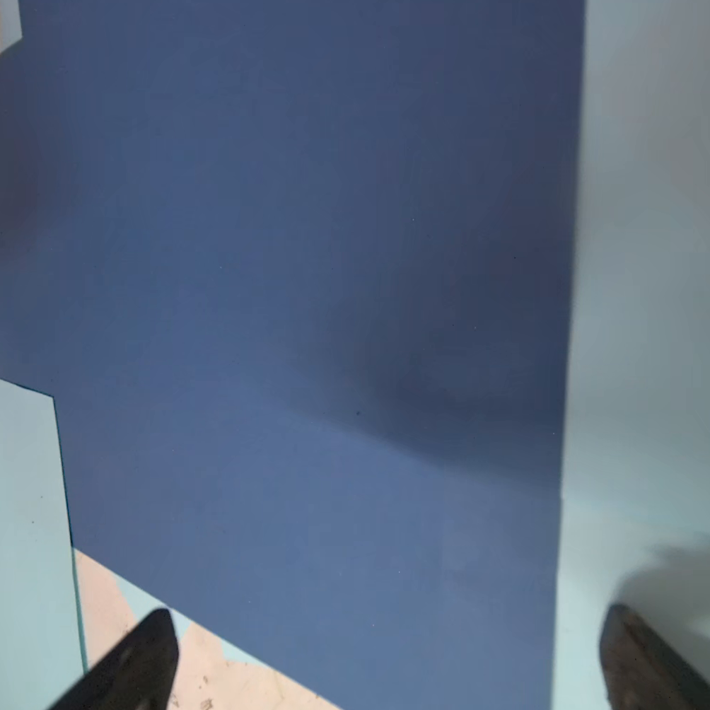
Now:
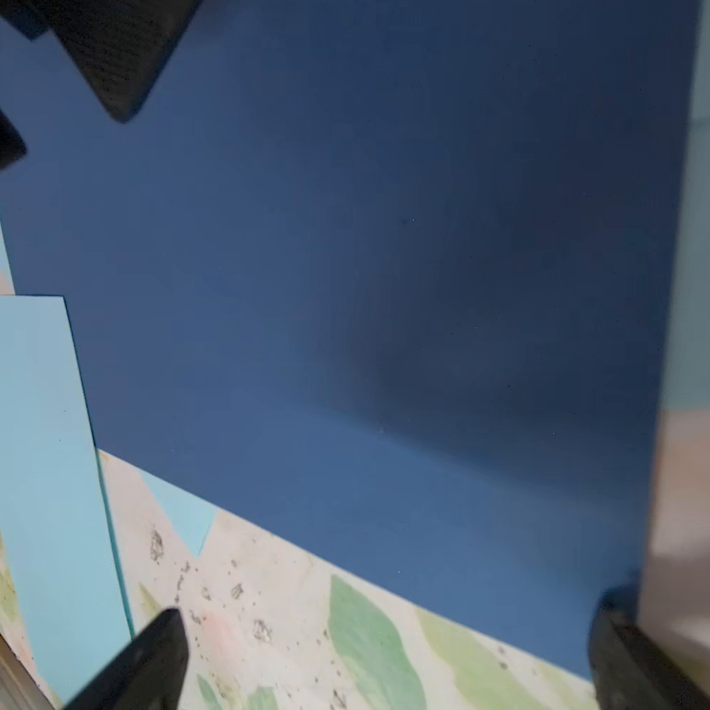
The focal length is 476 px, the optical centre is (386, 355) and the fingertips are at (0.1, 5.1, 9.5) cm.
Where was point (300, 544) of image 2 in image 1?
[271, 662]
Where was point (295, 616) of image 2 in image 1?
out of view
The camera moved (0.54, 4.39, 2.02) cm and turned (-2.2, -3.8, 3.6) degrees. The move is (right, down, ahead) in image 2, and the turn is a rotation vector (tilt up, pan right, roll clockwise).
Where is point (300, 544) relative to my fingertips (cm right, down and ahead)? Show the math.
In image 1: (271, 662)
Lens distortion: small, but non-square pixels can throw off triangulation
Depth by eye ≈ 14.9 cm
Right of the camera ≈ -2.7 cm
Down from the camera ≈ 5.5 cm
Offset = (right, down, depth) − fingertips = (-2.7, 5.5, 14.9) − (0.1, 5.1, 9.5) = (-2.8, 0.4, 5.4) cm
Between the fingers? no
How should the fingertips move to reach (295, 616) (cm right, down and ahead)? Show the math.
In image 1: out of view, so can't triangulate
Depth by eye ≈ 15.8 cm
Right of the camera ≈ -3.0 cm
Down from the camera ≈ 8.1 cm
Offset = (right, down, depth) − fingertips = (-3.0, 8.1, 15.8) − (0.1, 5.1, 9.5) = (-3.1, 3.0, 6.3) cm
Between the fingers? no
